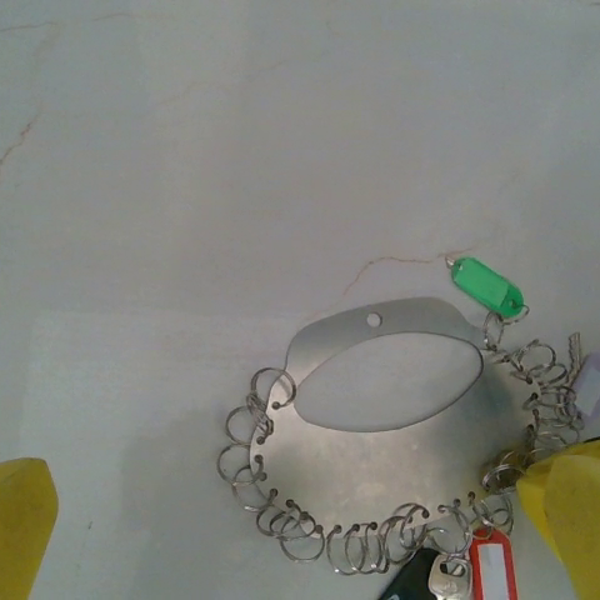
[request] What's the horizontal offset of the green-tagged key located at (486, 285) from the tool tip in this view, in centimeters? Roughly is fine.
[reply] right: 11 cm
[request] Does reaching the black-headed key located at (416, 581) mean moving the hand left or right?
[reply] right
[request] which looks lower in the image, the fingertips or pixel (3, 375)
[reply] the fingertips
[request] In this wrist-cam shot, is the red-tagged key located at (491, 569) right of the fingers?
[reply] yes
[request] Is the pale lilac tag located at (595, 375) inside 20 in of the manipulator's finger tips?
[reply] yes
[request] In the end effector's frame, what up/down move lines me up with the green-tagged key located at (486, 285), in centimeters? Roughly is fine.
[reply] down: 5 cm
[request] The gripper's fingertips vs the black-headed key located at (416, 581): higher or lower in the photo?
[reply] higher
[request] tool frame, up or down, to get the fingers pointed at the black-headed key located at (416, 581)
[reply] down
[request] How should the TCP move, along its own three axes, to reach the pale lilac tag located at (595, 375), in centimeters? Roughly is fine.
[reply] right: 18 cm, down: 10 cm, forward: 18 cm
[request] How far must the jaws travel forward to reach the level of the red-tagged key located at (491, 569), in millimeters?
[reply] 103 mm
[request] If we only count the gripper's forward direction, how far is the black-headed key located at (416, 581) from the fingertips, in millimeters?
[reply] 94 mm
